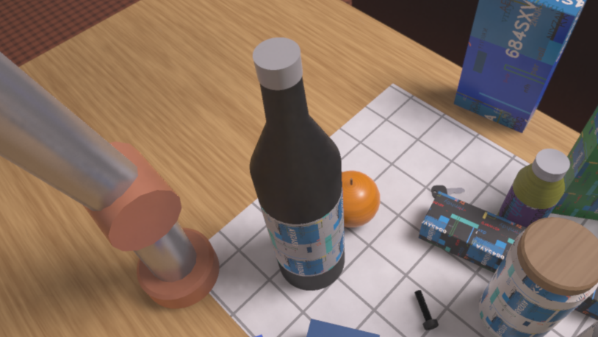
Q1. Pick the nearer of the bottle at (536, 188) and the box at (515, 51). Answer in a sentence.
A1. When the bottle at (536, 188) and the box at (515, 51) are compared by distance to the camera, the closer is the bottle.

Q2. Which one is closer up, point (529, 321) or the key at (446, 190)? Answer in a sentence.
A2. Of the key at (446, 190) and point (529, 321), the one nearer the lens is point (529, 321).

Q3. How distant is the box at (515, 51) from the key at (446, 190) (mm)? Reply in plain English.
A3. Straight-line distance, the key at (446, 190) to the box at (515, 51): 177 mm.

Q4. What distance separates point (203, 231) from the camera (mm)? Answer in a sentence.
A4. Judging by eye, point (203, 231) is 576 mm from the camera.

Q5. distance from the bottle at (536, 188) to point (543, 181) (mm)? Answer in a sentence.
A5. The distance of the bottle at (536, 188) from point (543, 181) is about 10 mm.

